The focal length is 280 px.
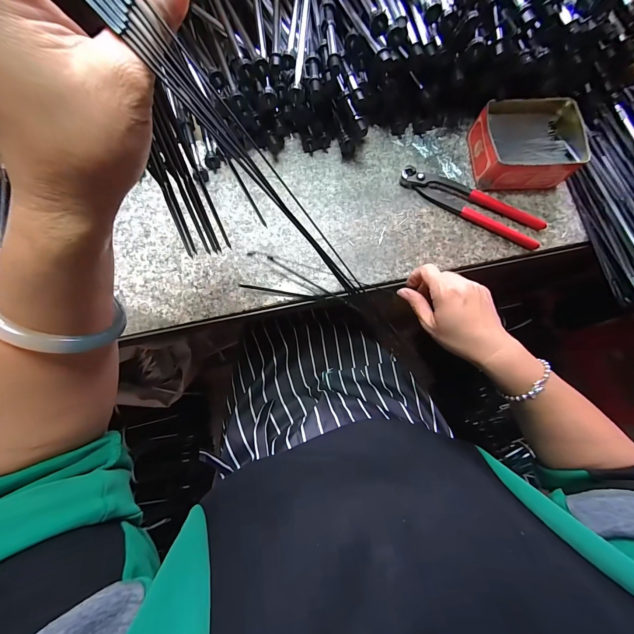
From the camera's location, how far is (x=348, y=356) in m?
0.512

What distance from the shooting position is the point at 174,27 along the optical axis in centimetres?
12.9

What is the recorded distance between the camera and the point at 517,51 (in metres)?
0.308

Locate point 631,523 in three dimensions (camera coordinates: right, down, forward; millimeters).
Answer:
(247, 163, 225)

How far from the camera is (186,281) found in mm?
352

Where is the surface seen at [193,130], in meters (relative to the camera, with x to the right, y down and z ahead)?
(-0.174, -0.262, 0.395)

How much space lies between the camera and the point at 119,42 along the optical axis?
11.2cm

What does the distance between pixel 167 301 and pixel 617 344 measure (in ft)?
5.093

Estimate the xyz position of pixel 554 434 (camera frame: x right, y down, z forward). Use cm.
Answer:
(25.4, 12.6, 30.5)

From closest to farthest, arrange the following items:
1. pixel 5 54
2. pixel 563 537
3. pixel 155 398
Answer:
pixel 5 54, pixel 563 537, pixel 155 398

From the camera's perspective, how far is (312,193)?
381 millimetres

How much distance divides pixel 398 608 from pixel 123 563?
6.94 inches

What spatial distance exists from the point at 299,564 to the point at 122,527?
12.5cm

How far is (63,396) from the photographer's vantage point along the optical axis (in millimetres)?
178

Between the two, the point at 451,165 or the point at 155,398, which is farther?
the point at 155,398

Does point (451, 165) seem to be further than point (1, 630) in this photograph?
Yes

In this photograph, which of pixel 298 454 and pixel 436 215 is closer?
pixel 298 454

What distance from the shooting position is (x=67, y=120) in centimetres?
10.7

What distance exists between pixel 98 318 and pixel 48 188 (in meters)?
0.081

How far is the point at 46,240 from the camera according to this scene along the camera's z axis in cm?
12.7

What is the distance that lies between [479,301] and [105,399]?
35.0 centimetres

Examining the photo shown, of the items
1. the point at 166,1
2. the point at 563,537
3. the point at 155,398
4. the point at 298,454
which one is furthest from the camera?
the point at 155,398

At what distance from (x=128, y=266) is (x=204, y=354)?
1.758 ft
